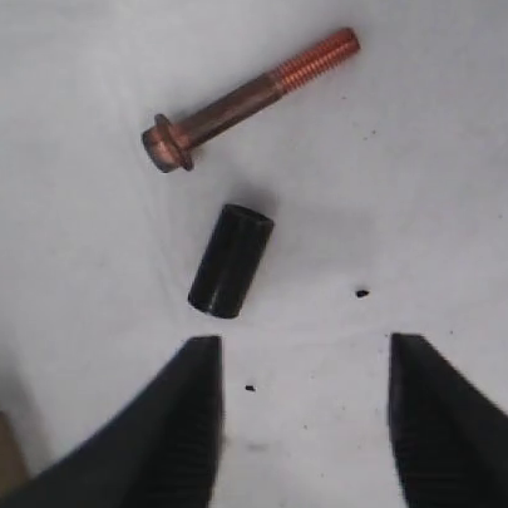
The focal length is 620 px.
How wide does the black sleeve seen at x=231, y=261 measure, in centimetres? approx. 1.8 centimetres
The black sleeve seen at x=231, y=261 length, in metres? approx. 0.037 metres
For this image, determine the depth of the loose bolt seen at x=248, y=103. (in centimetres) approx. 20.0 centimetres
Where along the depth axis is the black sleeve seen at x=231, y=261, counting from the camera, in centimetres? approx. 20.2 centimetres
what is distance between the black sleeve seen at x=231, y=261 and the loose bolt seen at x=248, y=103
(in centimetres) approx. 5.2 centimetres
